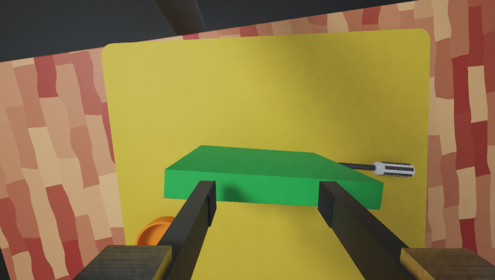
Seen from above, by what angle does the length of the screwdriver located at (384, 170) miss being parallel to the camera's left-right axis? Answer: 5 deg.
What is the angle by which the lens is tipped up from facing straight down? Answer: 6 deg.
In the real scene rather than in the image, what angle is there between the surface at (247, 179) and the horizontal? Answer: 0 deg.
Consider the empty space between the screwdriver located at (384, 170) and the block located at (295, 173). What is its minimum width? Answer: 3 cm.
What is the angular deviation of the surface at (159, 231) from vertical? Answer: 90 deg.
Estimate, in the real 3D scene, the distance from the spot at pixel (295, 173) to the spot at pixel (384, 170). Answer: 19 cm.
